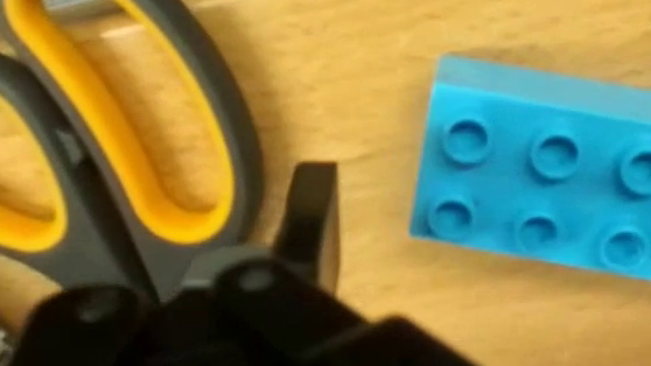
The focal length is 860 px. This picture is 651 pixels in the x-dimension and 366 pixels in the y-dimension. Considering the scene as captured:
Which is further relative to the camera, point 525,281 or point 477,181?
point 525,281

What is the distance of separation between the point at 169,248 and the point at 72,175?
0.03 metres

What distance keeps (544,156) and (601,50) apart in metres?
0.03

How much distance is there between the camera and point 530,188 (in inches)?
6.32

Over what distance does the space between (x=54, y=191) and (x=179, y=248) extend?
1.09 inches

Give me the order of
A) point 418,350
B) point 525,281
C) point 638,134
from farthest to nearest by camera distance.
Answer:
point 525,281
point 638,134
point 418,350

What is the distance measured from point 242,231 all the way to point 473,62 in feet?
0.20

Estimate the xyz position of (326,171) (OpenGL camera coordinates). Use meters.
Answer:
(0.000, 0.002, -0.151)

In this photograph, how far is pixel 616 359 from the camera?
0.653 ft

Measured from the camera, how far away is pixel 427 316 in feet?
0.66

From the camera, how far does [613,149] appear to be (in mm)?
154

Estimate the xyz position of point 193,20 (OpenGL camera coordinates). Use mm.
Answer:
(-25, 32, -169)

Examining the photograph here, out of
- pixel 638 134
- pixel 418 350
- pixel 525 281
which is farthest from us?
pixel 525 281

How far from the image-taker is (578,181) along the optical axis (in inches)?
6.22

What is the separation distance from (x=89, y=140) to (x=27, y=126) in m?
0.01

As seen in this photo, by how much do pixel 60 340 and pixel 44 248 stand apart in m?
0.09

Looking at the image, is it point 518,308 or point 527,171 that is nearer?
point 527,171

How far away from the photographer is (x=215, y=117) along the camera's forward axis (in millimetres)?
171

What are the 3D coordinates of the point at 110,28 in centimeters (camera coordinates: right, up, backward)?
(-4.3, 3.1, -17.9)

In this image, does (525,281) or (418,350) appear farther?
(525,281)

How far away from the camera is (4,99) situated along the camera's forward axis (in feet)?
0.58

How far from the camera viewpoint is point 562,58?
6.59 inches

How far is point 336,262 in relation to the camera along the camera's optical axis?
0.497 ft
